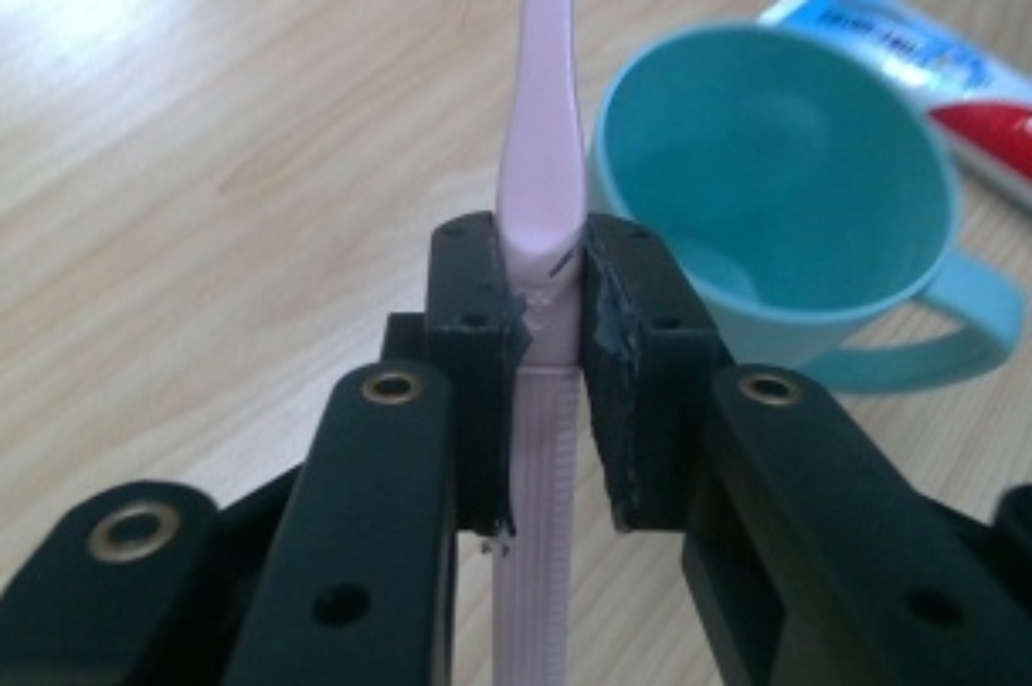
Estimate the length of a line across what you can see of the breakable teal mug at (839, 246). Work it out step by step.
Real size ≈ 12.0 cm
Endpoints: (652, 45), (962, 379)
Size in the image = √((962 − 652)² + (379 − 45)²) = 456 px
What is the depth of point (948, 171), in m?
0.18
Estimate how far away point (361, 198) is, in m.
0.28
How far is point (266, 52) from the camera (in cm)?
30.6
